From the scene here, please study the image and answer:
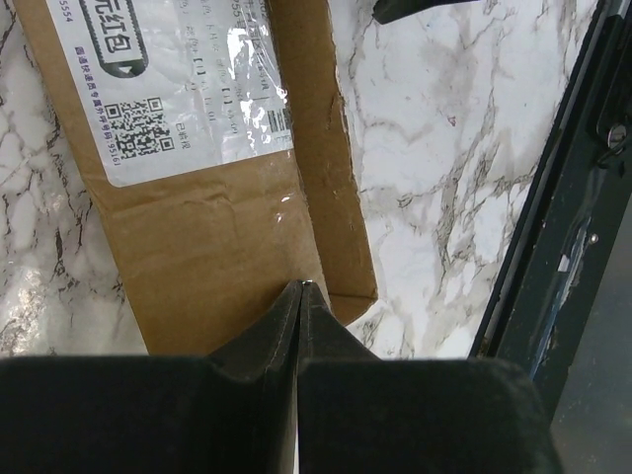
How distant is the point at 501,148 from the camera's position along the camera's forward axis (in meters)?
0.304

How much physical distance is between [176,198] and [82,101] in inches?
1.45

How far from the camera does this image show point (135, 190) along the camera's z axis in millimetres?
117

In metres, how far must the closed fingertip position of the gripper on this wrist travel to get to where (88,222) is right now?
0.108

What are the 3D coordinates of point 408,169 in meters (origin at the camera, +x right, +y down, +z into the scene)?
(0.061, -0.049, 0.262)

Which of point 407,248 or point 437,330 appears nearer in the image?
point 407,248

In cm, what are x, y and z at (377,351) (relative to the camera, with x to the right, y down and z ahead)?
(4.2, 7.8, 27.5)

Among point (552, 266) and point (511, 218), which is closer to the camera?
point (511, 218)

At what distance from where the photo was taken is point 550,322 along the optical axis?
373mm

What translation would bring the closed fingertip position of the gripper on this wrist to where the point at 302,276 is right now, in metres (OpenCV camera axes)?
(0.000, -0.005, 0.001)

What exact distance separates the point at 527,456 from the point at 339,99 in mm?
147

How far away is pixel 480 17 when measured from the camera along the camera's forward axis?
0.272m

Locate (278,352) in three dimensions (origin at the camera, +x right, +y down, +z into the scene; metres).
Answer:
(-0.008, 0.023, 0.080)

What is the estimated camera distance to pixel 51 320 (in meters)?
0.177

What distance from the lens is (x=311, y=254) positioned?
0.151 meters

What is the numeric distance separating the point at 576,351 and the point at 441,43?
0.344 m

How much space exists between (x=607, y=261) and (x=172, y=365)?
491 millimetres

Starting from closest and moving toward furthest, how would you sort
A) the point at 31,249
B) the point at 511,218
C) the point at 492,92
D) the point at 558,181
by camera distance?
the point at 31,249, the point at 492,92, the point at 511,218, the point at 558,181

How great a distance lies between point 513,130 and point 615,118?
0.139 meters

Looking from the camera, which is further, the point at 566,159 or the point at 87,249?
the point at 566,159

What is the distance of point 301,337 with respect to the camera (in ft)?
0.296

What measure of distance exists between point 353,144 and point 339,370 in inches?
8.62

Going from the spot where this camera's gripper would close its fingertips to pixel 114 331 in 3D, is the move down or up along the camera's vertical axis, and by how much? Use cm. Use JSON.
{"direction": "down", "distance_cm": 2.6}

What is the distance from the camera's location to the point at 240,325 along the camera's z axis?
0.141 metres

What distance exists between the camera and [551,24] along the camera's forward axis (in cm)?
30.9

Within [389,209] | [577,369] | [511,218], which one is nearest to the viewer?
[389,209]

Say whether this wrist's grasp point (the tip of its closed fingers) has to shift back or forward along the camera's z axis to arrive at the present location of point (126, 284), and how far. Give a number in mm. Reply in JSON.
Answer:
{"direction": "back", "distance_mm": 27}
